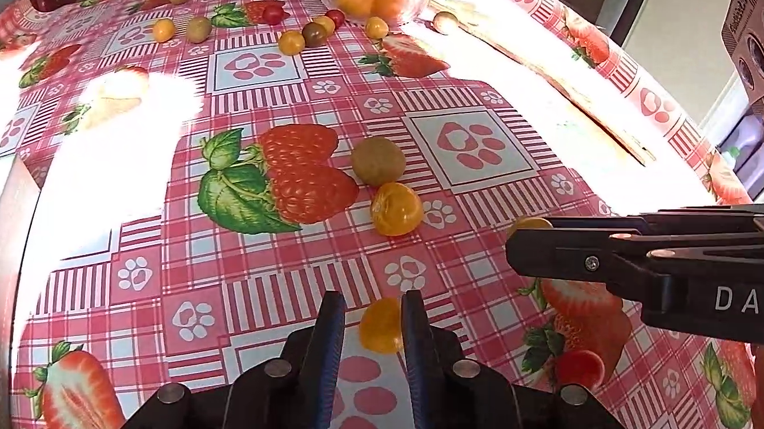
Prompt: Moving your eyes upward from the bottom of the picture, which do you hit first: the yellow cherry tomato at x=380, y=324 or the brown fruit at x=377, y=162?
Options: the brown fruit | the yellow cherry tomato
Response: the yellow cherry tomato

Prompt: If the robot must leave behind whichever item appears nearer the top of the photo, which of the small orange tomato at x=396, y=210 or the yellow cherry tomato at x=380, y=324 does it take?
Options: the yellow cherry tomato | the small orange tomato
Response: the yellow cherry tomato

